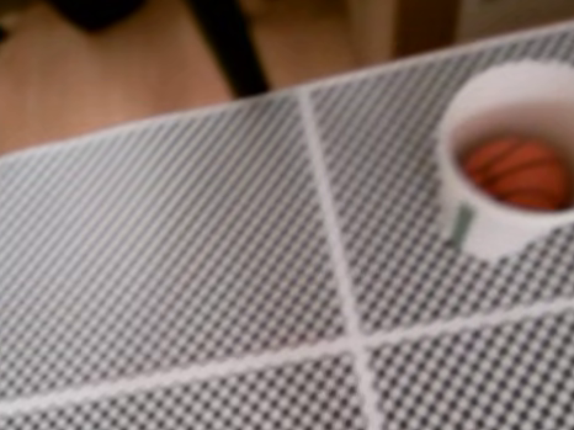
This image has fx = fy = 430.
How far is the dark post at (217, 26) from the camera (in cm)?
29.6
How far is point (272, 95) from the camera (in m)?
0.344
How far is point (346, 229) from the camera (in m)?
0.311
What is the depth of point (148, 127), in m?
0.350
